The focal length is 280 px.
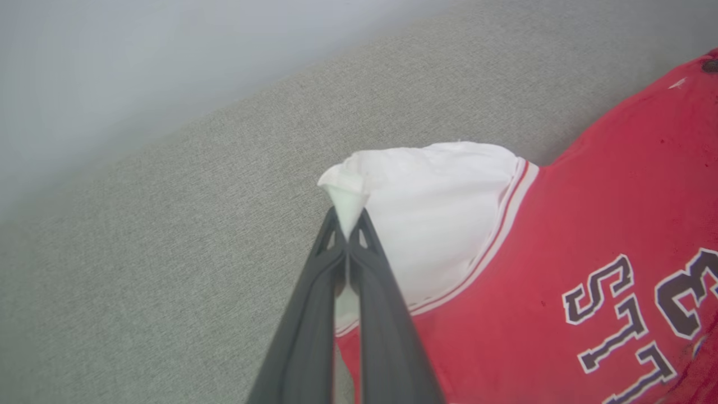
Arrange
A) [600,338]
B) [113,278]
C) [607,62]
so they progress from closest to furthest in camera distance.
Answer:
[600,338]
[113,278]
[607,62]

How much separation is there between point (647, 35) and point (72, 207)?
67.9cm

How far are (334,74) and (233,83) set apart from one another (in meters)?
0.21

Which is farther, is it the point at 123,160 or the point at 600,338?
the point at 123,160

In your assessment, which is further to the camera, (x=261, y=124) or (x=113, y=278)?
(x=261, y=124)

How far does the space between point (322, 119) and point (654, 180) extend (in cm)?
30.6

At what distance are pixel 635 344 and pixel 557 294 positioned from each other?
66mm

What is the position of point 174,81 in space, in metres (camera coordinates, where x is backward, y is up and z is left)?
(-0.376, 0.157, 0.260)

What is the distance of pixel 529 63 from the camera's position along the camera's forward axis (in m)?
0.29

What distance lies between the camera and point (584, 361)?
7.11 inches

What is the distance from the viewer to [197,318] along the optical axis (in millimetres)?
195

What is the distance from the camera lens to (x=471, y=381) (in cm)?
17.6

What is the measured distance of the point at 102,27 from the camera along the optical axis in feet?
0.94

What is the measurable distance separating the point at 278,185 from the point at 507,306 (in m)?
0.20

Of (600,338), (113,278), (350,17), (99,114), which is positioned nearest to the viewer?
(600,338)

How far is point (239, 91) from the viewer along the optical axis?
17.31 inches

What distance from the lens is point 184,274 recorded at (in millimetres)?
210

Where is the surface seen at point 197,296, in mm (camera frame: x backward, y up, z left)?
(-202, -78, 122)

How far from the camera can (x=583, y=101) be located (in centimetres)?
26.9

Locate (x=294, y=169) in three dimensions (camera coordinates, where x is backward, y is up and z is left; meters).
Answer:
(-0.246, 0.021, 0.058)

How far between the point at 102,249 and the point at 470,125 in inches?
13.60

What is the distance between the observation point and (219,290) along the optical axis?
0.20m

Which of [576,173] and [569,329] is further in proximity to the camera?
[576,173]
